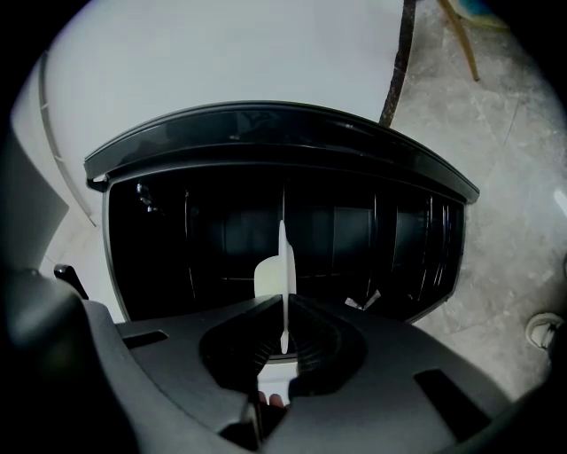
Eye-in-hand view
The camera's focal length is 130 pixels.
camera range to the spot at (199,113) (centimetres) ... 10.4
the spot at (407,228) depth (centimetres) ... 47.5
d(the spot at (379,129), the spot at (350,152)) (centimetres) ... 5.1
distance the spot at (407,228) to the spot at (199,113) (centimetres) ... 75.0
measured distance the spot at (326,144) to the spot at (358,223) (centimetres) ... 47.1
the spot at (326,144) range from camera (centimetres) ... 15.3
farther target (the spot at (350,152), the spot at (358,223)) ... spot at (358,223)
camera-to-spot at (186,156) distance (centimetres) ... 14.6
